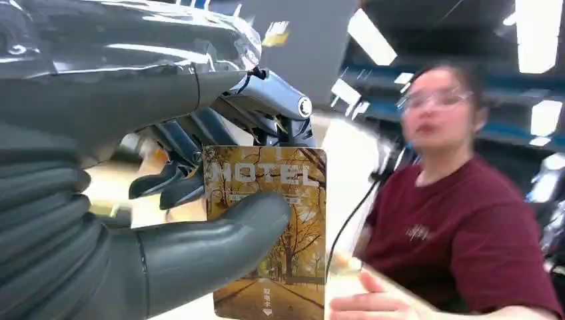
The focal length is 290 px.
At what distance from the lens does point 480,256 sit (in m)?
0.50

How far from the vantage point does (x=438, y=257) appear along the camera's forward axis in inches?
23.51

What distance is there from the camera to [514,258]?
0.47 metres

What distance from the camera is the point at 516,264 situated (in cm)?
46.4

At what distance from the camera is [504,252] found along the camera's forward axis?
0.48 meters
